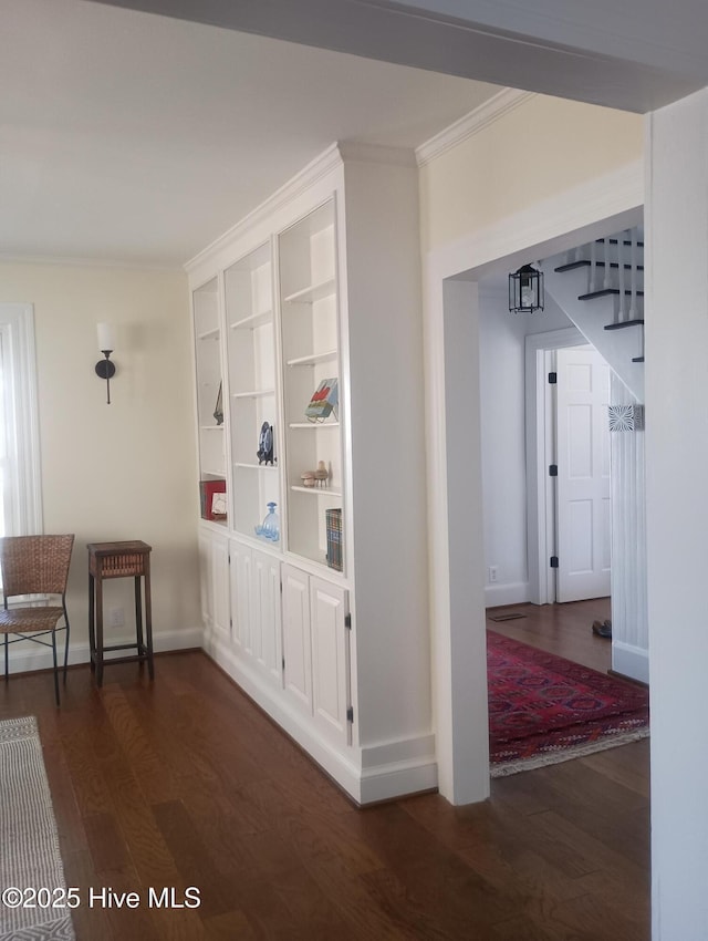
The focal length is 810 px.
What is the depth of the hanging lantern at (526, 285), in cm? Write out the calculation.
Endpoints: (526, 264), (526, 313)
Actual span ≈ 33.2 cm
Span in the image = 313 − 264 = 49 px
Depth = focal length × actual span ÷ span in the image = 810 × 33.2 ÷ 49 = 548.8 cm
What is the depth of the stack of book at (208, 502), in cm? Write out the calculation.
Endpoints: (212, 479), (213, 520)
Actual span ≈ 26.2 cm
Span in the image = √((213 − 212)² + (520 − 479)²) = 41 px
Depth = focal length × actual span ÷ span in the image = 810 × 26.2 ÷ 41 = 517.6 cm
